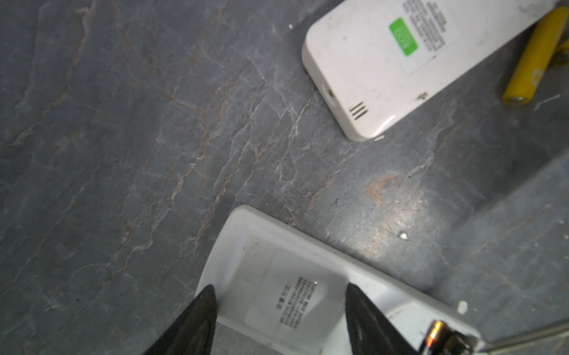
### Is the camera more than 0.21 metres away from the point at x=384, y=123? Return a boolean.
False

